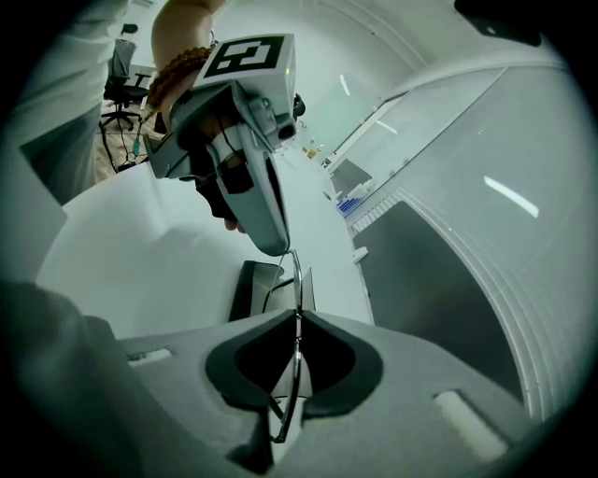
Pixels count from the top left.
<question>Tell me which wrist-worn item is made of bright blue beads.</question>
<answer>The beaded bracelet on the wrist is brown, not bright blue.</answer>
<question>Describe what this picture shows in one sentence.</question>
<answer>A fisheye view from a gripper shows its dark-edged jaws around a thin, shiny wire-like item over a white table, with another hand-held gripper device near it and an office chair in the background.</answer>
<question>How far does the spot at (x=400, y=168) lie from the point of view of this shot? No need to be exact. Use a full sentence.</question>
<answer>The spot at (x=400, y=168) has a depth from the camera of 53 centimetres.</answer>
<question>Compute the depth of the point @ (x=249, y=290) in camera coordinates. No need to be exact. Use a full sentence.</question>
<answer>The point @ (x=249, y=290) sits 17 centimetres from the camera.</answer>
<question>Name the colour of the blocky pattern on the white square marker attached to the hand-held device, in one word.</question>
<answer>Black</answer>
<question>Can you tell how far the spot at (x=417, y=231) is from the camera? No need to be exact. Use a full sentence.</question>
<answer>The camera is separated from the spot at (x=417, y=231) by 31 centimetres.</answer>
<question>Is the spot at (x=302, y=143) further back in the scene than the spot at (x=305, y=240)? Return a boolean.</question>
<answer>True</answer>
